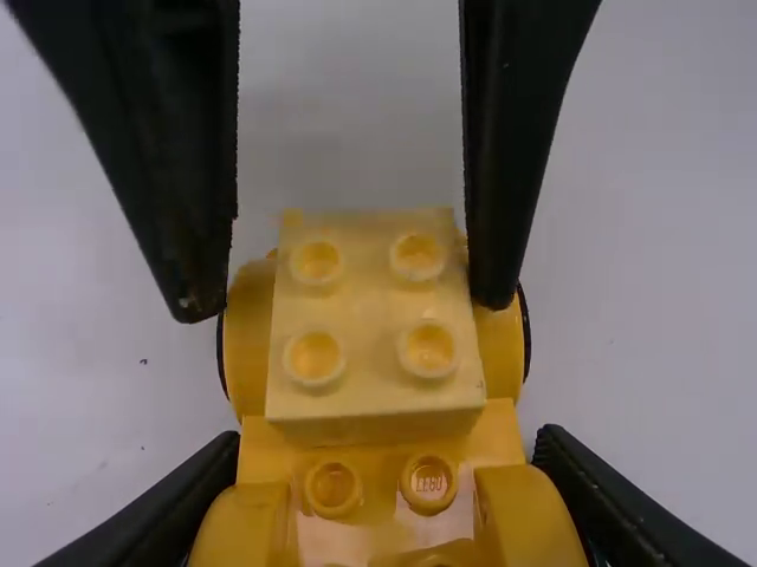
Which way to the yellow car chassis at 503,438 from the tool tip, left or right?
right
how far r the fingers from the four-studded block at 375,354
30 millimetres
